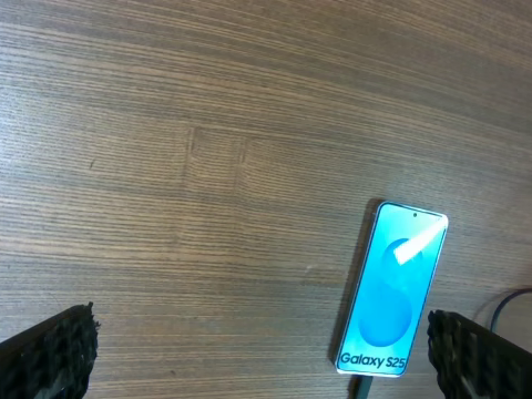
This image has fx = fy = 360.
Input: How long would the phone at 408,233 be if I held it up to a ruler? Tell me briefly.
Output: Looks like 0.147 m.
